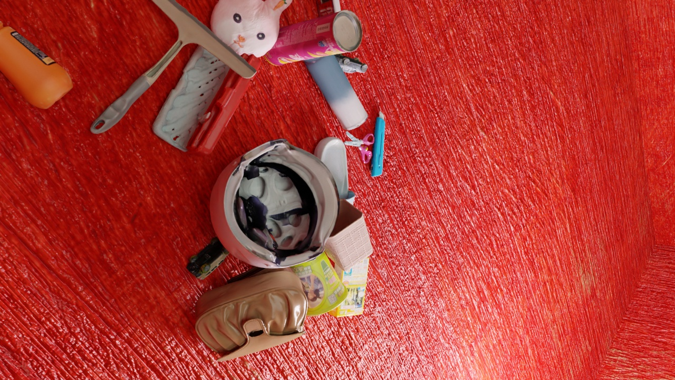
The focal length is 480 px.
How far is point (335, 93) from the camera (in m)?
0.996
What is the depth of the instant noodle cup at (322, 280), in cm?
101.8
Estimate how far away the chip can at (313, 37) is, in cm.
88.7
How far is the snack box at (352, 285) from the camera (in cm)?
114.0
